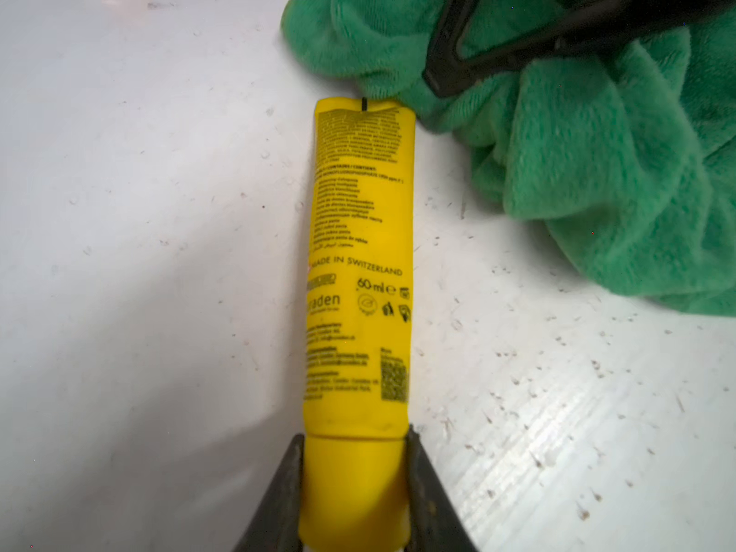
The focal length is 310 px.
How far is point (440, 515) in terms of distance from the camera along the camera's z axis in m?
0.066

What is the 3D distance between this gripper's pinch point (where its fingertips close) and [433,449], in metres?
0.028

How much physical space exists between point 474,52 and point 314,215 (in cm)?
7.1

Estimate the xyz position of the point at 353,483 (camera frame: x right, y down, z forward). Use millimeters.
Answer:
(-4, 49, 79)

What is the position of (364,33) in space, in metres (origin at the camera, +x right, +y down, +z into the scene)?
(-0.002, -0.081, 0.109)

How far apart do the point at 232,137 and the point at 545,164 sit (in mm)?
121

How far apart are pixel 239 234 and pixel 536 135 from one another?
4.15 inches

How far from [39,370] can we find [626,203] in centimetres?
19.5

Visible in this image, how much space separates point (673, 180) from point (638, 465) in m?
0.081

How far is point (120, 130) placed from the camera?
0.436 ft

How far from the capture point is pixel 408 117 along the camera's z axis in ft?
0.401

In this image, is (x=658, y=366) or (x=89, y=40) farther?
(x=89, y=40)

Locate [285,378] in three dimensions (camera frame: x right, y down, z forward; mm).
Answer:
(-29, 34, 107)

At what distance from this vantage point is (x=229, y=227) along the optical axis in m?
0.121

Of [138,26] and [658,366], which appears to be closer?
[658,366]

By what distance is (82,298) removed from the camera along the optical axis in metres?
0.113

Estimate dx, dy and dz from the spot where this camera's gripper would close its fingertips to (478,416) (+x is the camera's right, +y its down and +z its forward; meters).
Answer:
(0.042, -0.006, 0.009)

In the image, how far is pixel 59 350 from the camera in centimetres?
10.8

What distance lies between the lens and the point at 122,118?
0.135m

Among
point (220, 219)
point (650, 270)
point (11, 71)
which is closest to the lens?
point (650, 270)

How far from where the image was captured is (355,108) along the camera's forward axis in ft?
0.400

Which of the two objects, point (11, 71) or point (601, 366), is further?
point (11, 71)

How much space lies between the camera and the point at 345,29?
0.110 meters

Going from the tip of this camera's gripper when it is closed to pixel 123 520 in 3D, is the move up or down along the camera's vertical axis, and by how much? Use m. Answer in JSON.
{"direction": "down", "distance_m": 0.024}

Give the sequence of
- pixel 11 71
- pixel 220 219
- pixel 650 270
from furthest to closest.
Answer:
pixel 11 71, pixel 220 219, pixel 650 270

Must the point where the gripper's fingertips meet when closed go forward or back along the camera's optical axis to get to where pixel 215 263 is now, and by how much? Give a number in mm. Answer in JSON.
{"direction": "forward", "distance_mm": 21}

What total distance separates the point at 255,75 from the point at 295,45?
0.023 meters
